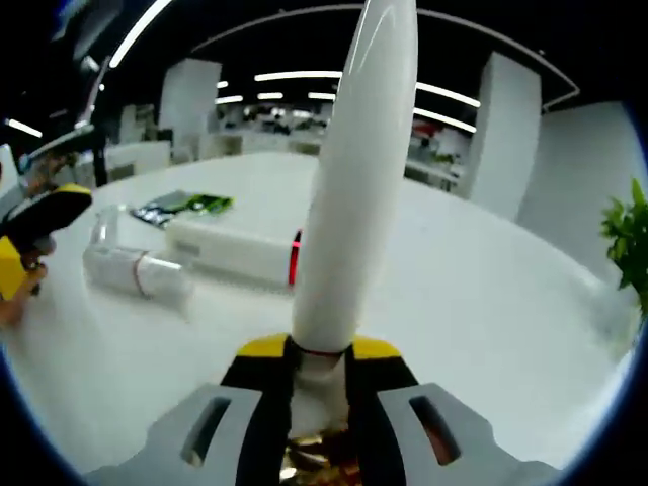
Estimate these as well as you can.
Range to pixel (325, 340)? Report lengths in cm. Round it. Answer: Around 8 cm
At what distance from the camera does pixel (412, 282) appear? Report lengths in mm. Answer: Around 195 mm
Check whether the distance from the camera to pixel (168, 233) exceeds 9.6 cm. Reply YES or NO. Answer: YES
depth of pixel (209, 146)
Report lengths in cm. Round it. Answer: Around 286 cm
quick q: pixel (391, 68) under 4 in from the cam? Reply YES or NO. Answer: YES
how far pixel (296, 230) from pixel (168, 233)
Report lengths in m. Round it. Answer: Around 0.15 m
